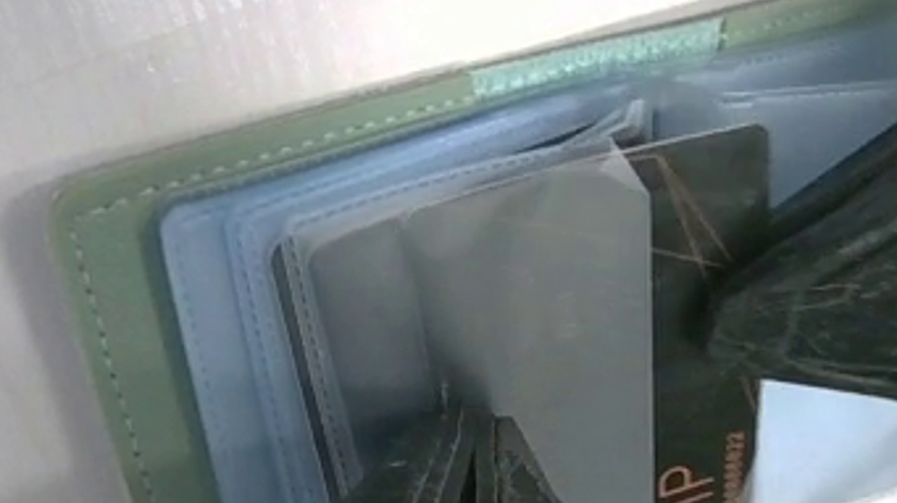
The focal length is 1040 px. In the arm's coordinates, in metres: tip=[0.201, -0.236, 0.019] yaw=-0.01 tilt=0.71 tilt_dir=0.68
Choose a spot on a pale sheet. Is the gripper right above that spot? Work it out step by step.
Pale sheet: pixel (532, 304)
Where the gripper would land: (436, 392)
Offset right in the picture ≈ 0.015 m
Offset up in the picture ≈ 0.012 m
Picture right, in the arm's axes = (cos(yaw), sin(yaw)) = (cos(-0.01), sin(-0.01)) = (1.000, -0.010)
Picture up, in the arm's axes = (-sin(yaw), cos(yaw)) = (0.010, 1.000)
Move = offset right * picture right + offset up * picture up = 0.015 * (1.000, -0.010) + 0.012 * (0.010, 1.000) = (0.015, 0.012) m
New position = tip + move = (0.201, -0.236) + (0.015, 0.012) = (0.216, -0.224) m
Distance to move = sqrt(0.015^2 + 0.012^2) = 0.019 m
Lined up (within 0.02 m)? 0.019 < 0.02, so yes
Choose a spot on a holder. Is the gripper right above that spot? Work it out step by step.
Holder: pixel (111, 304)
Where the gripper would land: (436, 392)
Offset right in the picture ≈ -0.043 m
Offset up in the picture ≈ 0.025 m
Picture right, in the arm's axes = (cos(yaw), sin(yaw)) = (cos(-0.01), sin(-0.01)) = (1.000, -0.010)
Picture up, in the arm's axes = (-sin(yaw), cos(yaw)) = (0.010, 1.000)
Move = offset right * picture right + offset up * picture up = -0.043 * (1.000, -0.010) + 0.025 * (0.010, 1.000) = (-0.043, 0.025) m
New position = tip + move = (0.201, -0.236) + (-0.043, 0.025) = (0.158, -0.211) m
Distance to move = sqrt((-0.043)^2 + 0.025^2) = 0.050 m
Lined up (within 0.02 m)? 0.050 >= 0.02, so no
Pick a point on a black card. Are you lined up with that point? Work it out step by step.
Black card: pixel (703, 435)
Where the gripper would land: (436, 392)
Offset right in the picture ≈ 0.049 m
Offset up in the picture ≈ -0.022 m
Picture right, in the arm's axes = (cos(yaw), sin(yaw)) = (cos(-0.01), sin(-0.01)) = (1.000, -0.010)
Picture up, in the arm's axes = (-sin(yaw), cos(yaw)) = (0.010, 1.000)
Move = offset right * picture right + offset up * picture up = 0.049 * (1.000, -0.010) + (-0.022) * (0.010, 1.000) = (0.049, -0.022) m
New position = tip + move = (0.201, -0.236) + (0.049, -0.022) = (0.250, -0.258) m
Distance to move = sqrt(0.049^2 + (-0.022)^2) = 0.054 m
Lined up (within 0.02 m)? 0.054 >= 0.02, so no
